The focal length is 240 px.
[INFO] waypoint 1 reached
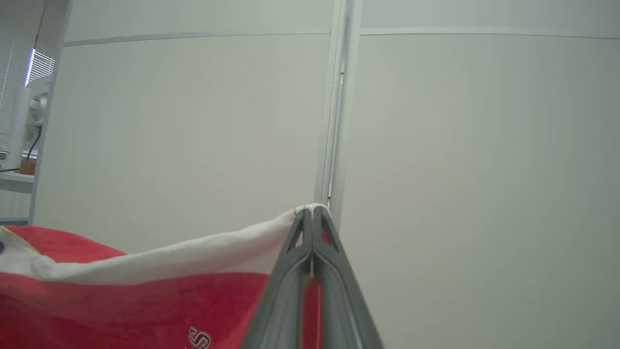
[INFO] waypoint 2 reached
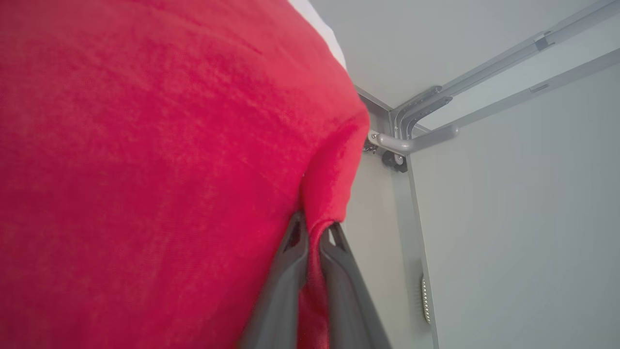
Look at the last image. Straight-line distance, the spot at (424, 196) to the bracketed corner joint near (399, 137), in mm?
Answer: 219 millimeters
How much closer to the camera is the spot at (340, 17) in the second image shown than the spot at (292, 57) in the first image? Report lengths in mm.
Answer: 111 millimeters
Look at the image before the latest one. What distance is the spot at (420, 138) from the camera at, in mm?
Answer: 571 millimeters
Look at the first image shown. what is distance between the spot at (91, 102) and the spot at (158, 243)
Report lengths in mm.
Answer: 521 millimeters
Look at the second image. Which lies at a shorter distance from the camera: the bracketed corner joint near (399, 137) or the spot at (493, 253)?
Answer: The spot at (493, 253)
